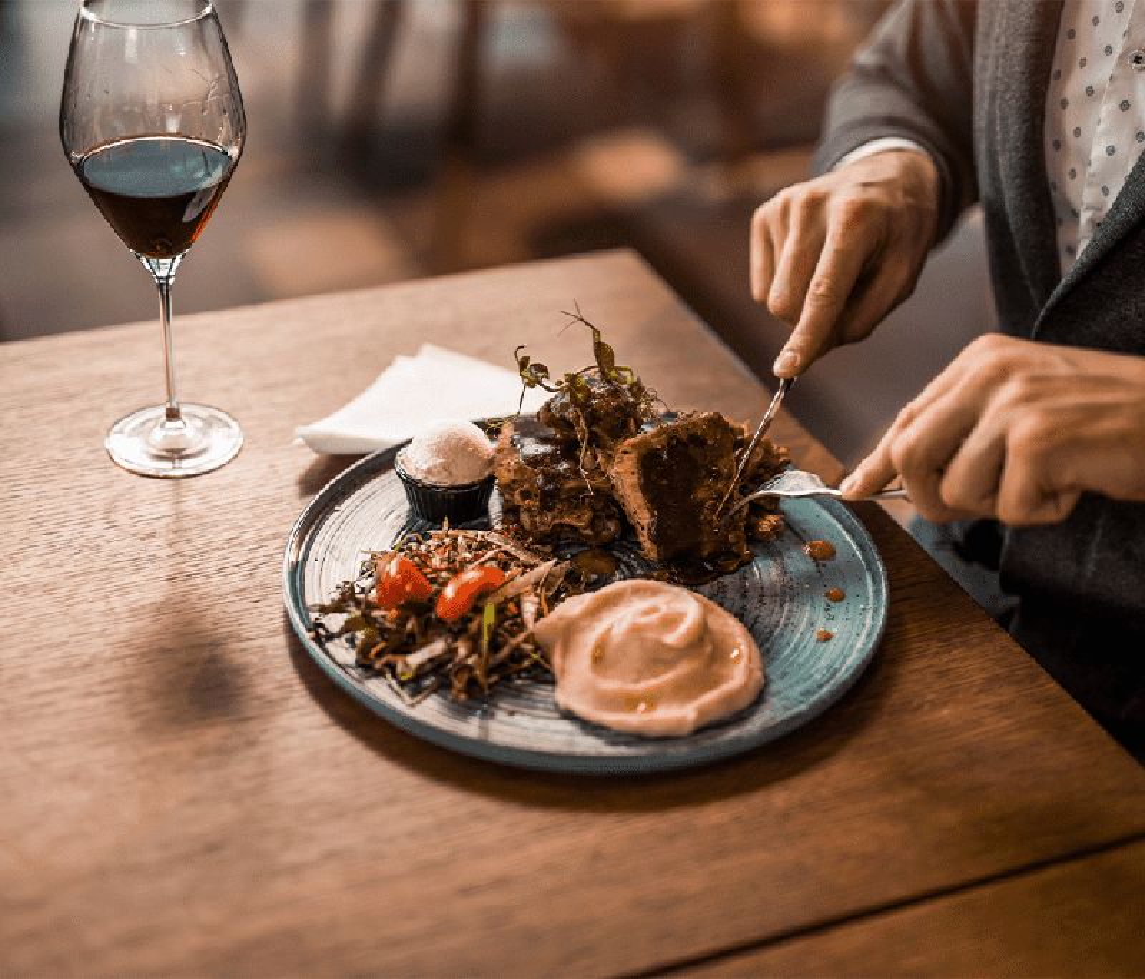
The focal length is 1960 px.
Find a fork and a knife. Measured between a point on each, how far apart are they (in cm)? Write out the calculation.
Fork: at (806, 488), depth ~ 101.0 cm
Knife: at (757, 435), depth ~ 102.2 cm
Difference in the image plane ~ 3.6 cm
Depth difference = 102.2 - 101.0 = 1.2 cm
Total distance = sqrt(difference in the image plane**2 + depth difference**2) = sqrt(3.6**2 + 1.2**2) = 3.8 cm
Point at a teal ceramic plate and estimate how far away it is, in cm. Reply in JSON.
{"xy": [533, 707], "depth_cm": 88.4}
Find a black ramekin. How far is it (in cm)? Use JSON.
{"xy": [445, 497], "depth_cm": 99.1}
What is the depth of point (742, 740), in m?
0.865
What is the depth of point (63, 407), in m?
1.098
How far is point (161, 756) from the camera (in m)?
0.866
